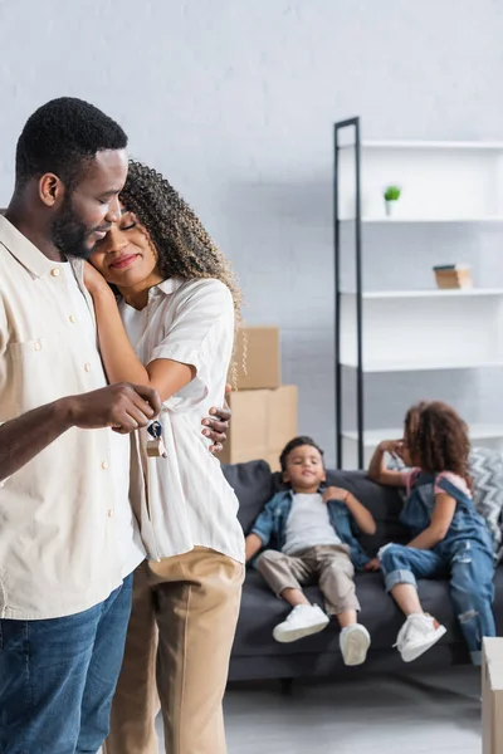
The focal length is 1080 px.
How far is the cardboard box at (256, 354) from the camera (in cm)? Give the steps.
Endpoints: (254, 326), (254, 390)
Actual span ≈ 27.4 cm
Span in the image = 390 − 326 = 64 px
Depth = focal length × actual span ÷ span in the image = 1080 × 27.4 ÷ 64 = 462.4 cm
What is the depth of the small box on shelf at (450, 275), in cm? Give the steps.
Endpoints: (434, 277), (471, 277)
Actual span ≈ 17.4 cm
Span in the image = 471 − 434 = 37 px
Depth = focal length × actual span ÷ span in the image = 1080 × 17.4 ÷ 37 = 507.9 cm
